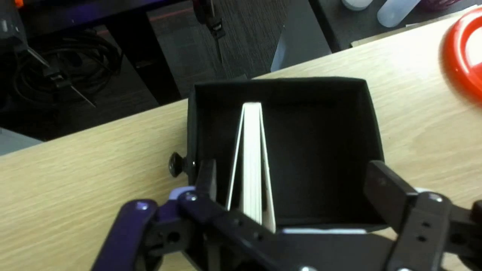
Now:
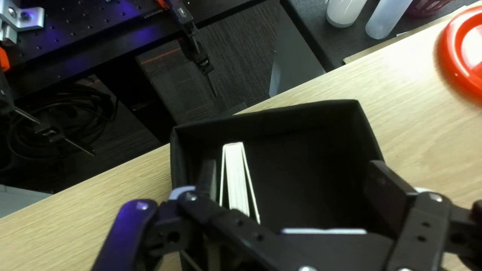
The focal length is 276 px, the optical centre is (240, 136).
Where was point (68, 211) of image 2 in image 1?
[81, 151]
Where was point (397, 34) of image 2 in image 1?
[407, 25]
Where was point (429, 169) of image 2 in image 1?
[416, 153]
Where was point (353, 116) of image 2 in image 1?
[358, 96]
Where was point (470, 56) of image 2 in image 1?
[472, 54]
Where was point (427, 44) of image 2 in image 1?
[436, 37]
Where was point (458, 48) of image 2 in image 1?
[462, 45]
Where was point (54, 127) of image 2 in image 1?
[62, 72]
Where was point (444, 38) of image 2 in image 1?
[452, 33]
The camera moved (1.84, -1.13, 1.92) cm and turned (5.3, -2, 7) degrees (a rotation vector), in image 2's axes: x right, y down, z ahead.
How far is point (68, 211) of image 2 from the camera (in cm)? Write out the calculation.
Match in image 1: (81, 151)
Lens distortion: small
With the camera's turn undone = (81, 151) rotated by (-5.3, 2, -7) degrees = (96, 195)
Shift in x = 96 - 68 = 28 px
Pixels from centre = 96 - 240 = -144 px
Depth = (focal length × move right - pixels from centre × move ahead) / shift = (276 × 1.84 - (-144) × 1.92) / 28 = (507.84 - (-276.48)) / 28 = 784.32 / 28 = 28.0 cm
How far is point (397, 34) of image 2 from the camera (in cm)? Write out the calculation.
Match in image 1: (407, 25)
Lens distortion: small
With the camera's turn undone = (407, 25) rotated by (-5.3, 2, -7) degrees = (401, 32)
Shift in x = 401 - 397 = 4 px, too small to triangulate
Estimated depth ≈ 57.4 cm
